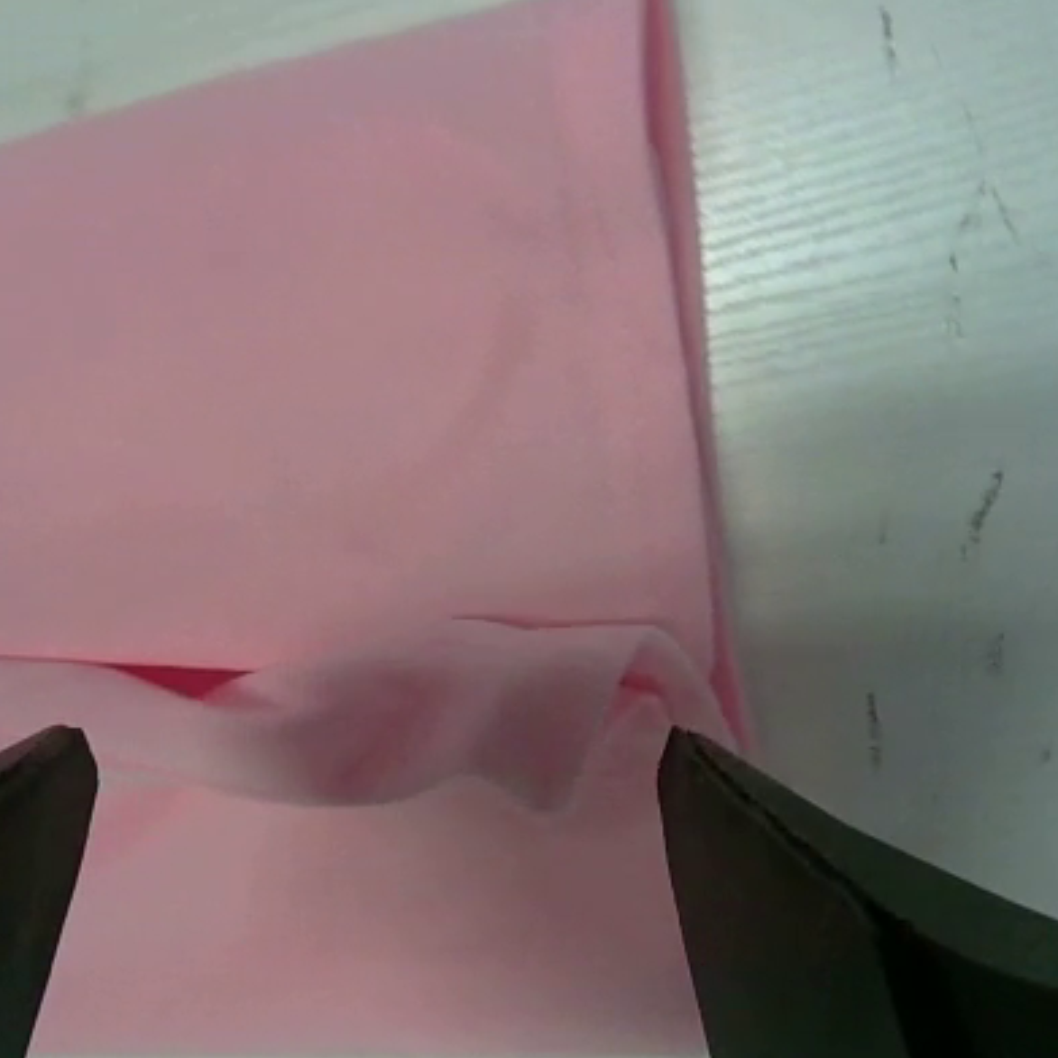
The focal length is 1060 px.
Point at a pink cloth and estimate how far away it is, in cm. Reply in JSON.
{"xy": [231, 428], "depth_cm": 22.3}
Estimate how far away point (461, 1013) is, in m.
0.238
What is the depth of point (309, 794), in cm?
23.1
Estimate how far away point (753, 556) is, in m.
0.196
